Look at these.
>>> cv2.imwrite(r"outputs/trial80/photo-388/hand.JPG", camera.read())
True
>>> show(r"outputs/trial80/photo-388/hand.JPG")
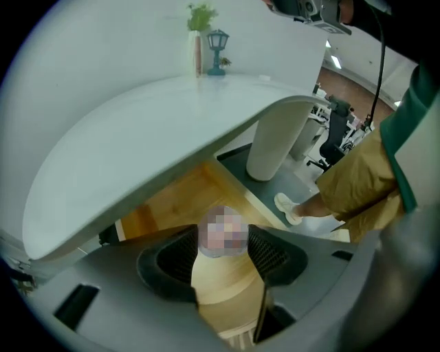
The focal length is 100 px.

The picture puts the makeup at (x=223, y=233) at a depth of 9.3 cm.
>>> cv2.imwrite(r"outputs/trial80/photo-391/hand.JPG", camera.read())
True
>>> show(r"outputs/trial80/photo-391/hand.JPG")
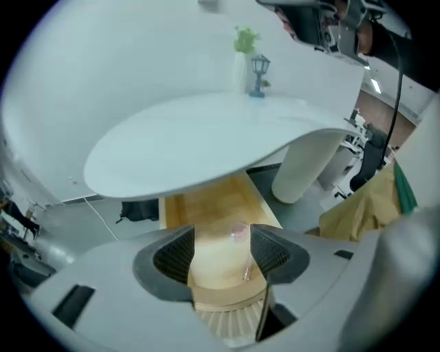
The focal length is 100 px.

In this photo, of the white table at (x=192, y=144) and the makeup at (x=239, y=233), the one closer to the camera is the white table.
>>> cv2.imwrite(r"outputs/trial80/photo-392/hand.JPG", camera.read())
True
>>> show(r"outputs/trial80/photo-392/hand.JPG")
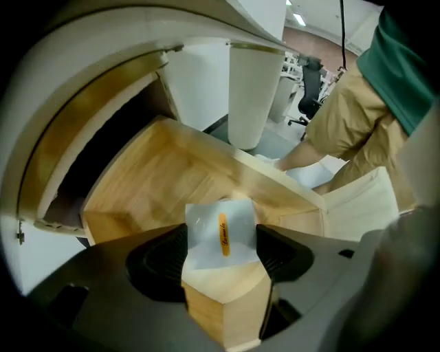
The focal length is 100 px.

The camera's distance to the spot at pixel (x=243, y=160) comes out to 10.8 cm.
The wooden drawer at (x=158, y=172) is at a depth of 19.7 cm.
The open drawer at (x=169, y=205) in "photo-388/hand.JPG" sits 23.4 cm from the camera.
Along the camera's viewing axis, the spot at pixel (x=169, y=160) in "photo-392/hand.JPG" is 20.8 cm out.
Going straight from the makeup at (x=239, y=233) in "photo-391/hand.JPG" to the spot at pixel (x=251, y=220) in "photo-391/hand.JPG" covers 5.1 cm.
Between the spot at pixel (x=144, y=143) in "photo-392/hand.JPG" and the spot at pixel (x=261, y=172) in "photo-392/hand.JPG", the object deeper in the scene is the spot at pixel (x=144, y=143) in "photo-392/hand.JPG".
